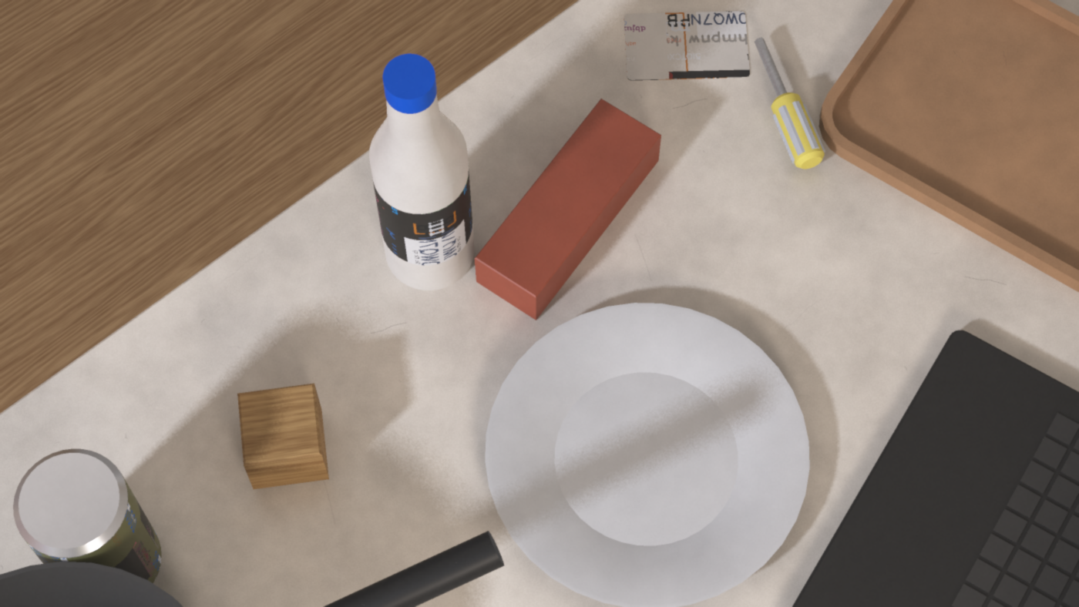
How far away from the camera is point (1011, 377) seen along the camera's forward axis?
1321 mm

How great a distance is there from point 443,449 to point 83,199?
3.215ft

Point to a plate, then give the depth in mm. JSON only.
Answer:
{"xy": [647, 455], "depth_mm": 1308}

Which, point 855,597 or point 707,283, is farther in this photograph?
point 707,283

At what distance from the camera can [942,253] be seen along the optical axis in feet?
4.50

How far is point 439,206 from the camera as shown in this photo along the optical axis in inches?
49.26

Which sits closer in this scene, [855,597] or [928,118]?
[855,597]

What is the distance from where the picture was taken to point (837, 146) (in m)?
1.39

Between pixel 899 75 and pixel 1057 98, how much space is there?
0.11 meters

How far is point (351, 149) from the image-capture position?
2.20 m

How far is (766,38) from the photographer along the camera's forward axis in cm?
143.8

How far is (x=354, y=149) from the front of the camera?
219.7 cm

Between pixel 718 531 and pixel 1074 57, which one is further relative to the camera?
pixel 1074 57

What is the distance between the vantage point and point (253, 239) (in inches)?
54.14

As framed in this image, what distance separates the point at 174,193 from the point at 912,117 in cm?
100.4

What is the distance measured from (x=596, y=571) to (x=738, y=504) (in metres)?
0.10

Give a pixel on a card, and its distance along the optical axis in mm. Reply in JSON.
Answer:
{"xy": [686, 45], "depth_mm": 1435}

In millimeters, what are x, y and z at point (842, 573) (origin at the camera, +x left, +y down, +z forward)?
(-189, 168, 1268)

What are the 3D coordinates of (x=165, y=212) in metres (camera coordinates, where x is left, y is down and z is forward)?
(0.398, -0.096, 2.167)
